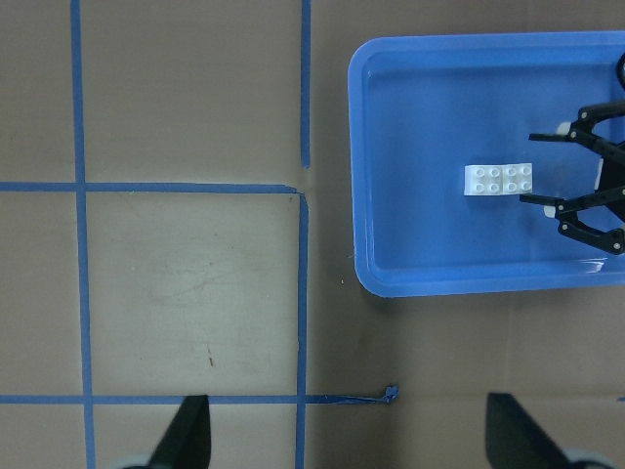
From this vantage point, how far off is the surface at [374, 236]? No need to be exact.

51 cm

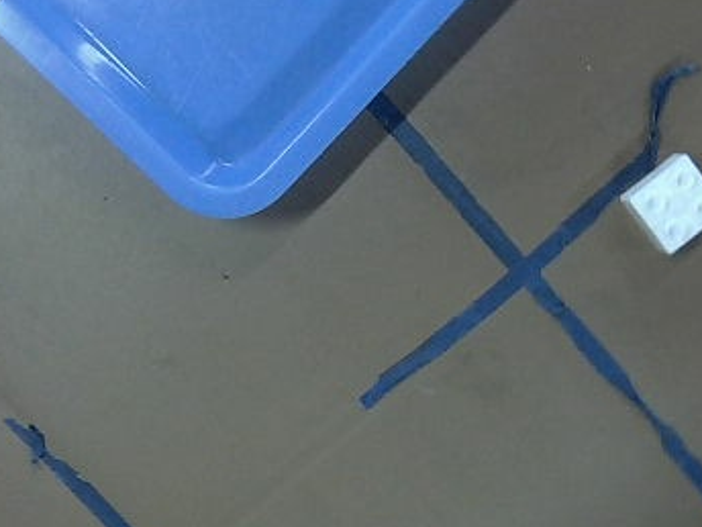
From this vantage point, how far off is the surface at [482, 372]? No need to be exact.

46 cm

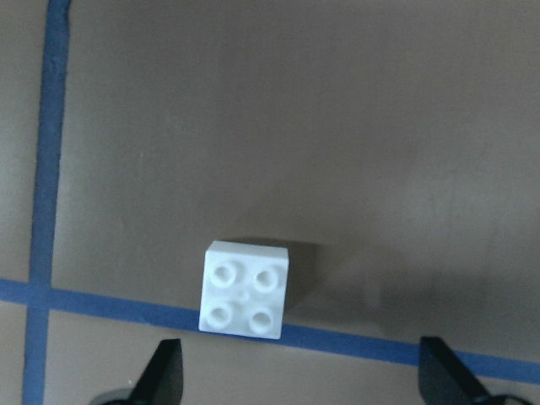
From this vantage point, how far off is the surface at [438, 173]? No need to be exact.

16 cm

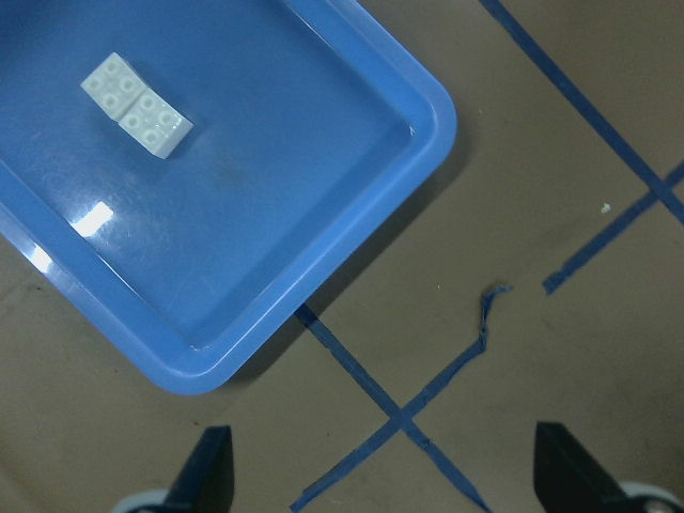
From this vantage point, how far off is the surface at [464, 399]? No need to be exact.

34 cm

